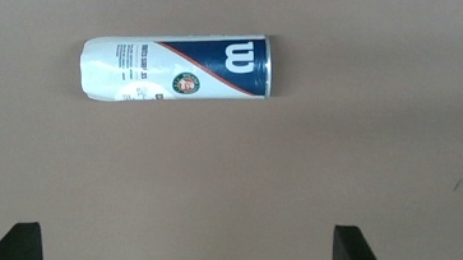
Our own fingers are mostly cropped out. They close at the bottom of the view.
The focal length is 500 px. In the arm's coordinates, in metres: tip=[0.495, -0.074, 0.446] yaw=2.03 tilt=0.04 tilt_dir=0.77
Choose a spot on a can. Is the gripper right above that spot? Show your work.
Can: at (212, 65)
Spot straight below the gripper: (205, 82)
Gap right in the picture ≈ 0.008 m
Gap up in the picture ≈ 0.018 m
Picture right, in the arm's axes = (cos(yaw), sin(yaw)) = (cos(2.03), sin(2.03)) = (-0.443, 0.896)
Picture up, in the arm's axes = (-sin(yaw), cos(yaw)) = (-0.896, -0.443)
Move = gap right × picture right + gap up × picture up = 0.008 × (-0.443, 0.896) + 0.018 × (-0.896, -0.443) = (-0.020, -0.001) m
New position = tip + move = (0.495, -0.074) + (-0.020, -0.001) = (0.475, -0.075) m
Distance to move = √((-0.020)² + (-0.001)²) = 0.02002 m
Lined up (within 0.02 m)? 0.02002 ≥ 0.02, so no
